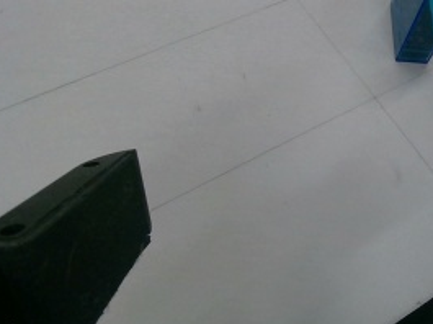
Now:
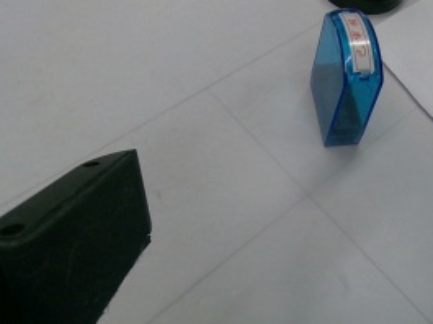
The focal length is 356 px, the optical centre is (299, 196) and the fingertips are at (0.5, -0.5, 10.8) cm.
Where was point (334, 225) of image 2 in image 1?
[395, 126]
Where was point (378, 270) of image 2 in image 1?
[429, 170]
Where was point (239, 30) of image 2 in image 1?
out of view
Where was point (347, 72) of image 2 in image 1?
out of view
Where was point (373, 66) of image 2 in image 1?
out of view
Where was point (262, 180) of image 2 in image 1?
[335, 79]
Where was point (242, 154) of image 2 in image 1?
[320, 56]
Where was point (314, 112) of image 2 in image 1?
[390, 30]
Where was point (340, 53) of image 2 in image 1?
out of view
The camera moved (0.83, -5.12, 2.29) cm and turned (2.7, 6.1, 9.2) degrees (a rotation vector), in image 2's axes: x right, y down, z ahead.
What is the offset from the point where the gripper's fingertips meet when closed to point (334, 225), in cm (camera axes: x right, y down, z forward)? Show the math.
Same point in image 1: (395, 126)
Lens distortion: small
With the camera's turn undone = (395, 126) rotated by (-2.7, -6.1, -9.2) degrees = (344, 133)
Shift in y = 133 - 225 = -92 px
Pixels from centre = 133 - 196 = -63 px
Depth = (focal length × move down - pixels from centre × move ahead) / shift = (356 × (-5.12) - (-63) × 2.29) / (-92) = (-1822.72 - (-144.27)) / (-92) = -1678.45 / (-92) = 18.2 cm
Right of the camera = (x - centre x) × depth / focal length = (334 - 299) × 18.2 / 356 = 1.8 cm
Down from the camera = (y - centre y) × depth / focal length = (225 - 196) × 18.2 / 356 = 1.5 cm
Offset = (right, down, depth) - fingertips = (1.8, 1.5, 18.2) - (0.5, -0.5, 10.8) = (1.3, 2.0, 7.4) cm
Would the fingertips close on that exact spot? no
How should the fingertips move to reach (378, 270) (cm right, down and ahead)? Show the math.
Same point in image 1: (429, 170)
Lens distortion: small
With the camera's turn undone = (429, 170) rotated by (-2.7, -6.1, -9.2) degrees = (383, 171)
Shift in y = 171 - 270 = -99 px
Pixels from centre = 171 - 196 = -25 px
Depth = (focal length × move down - pixels from centre × move ahead) / shift = (356 × (-5.12) - (-25) × 2.29) / (-99) = (-1822.72 - (-57.25)) / (-99) = -1765.47 / (-99) = 17.8 cm
Right of the camera = (x - centre x) × depth / focal length = (378 - 299) × 17.8 / 356 = 4.0 cm
Down from the camera = (y - centre y) × depth / focal length = (270 - 196) × 17.8 / 356 = 3.7 cm
Offset = (right, down, depth) - fingertips = (4.0, 3.7, 17.8) - (0.5, -0.5, 10.8) = (3.5, 4.2, 7.0) cm
Would the fingertips close on that exact spot? no
